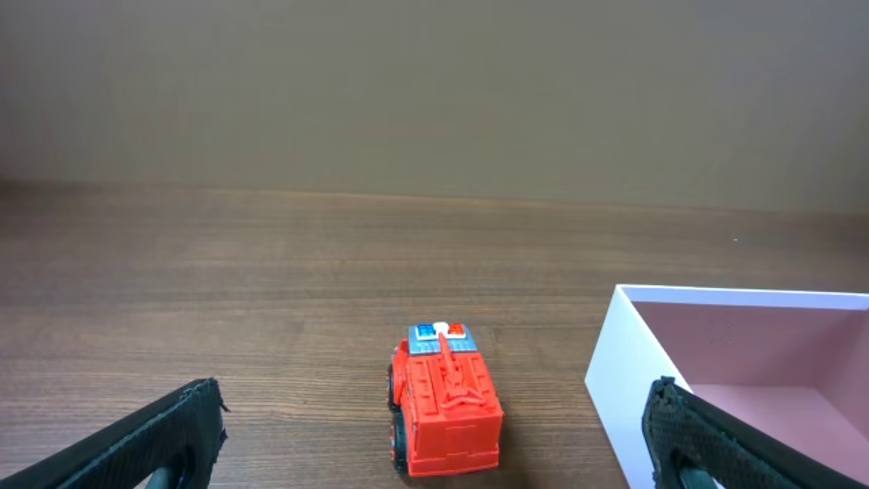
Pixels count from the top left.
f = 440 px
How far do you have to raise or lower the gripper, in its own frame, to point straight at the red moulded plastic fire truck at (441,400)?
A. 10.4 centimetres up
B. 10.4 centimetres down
B
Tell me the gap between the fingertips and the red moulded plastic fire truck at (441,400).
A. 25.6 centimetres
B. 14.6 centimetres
B
